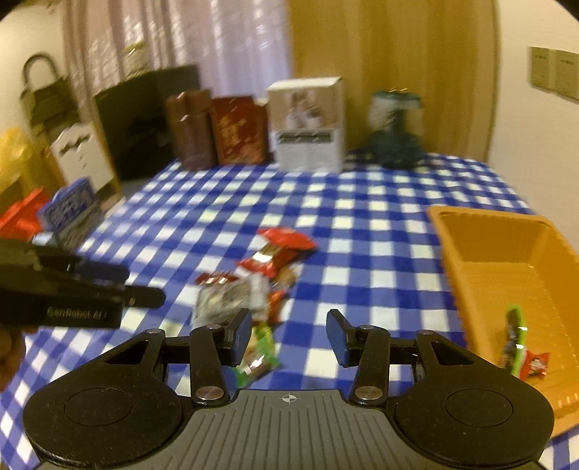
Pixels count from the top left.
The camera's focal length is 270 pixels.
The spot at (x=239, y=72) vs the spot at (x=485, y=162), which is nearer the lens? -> spot at (x=485, y=162)
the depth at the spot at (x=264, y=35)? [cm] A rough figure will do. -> 111
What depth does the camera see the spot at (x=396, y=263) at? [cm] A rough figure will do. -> 31
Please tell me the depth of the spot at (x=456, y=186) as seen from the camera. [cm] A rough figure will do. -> 46
